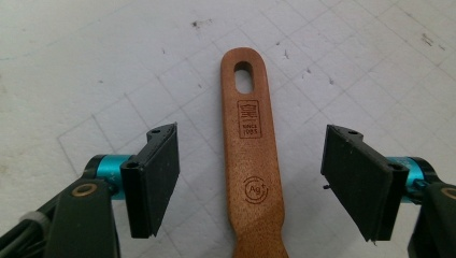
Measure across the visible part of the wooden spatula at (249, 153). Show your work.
Real size ≈ 2.4 cm
Edge pixels: (225, 155), (276, 151)
Size in pixels = √((276 - 225)² + (155 - 151)²) = 51 px
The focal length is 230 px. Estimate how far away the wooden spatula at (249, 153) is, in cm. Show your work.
Depth = focal length · real size / size in pixels = 230 · 2.4 / 51 = 10.8 cm
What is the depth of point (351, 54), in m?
0.14
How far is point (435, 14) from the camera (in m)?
0.15
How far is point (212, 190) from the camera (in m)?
0.11
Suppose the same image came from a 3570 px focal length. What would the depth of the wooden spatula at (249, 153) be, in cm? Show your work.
Depth = focal length · real size / size in pixels = 3570 · 2.4 / 51 = 168.0 cm
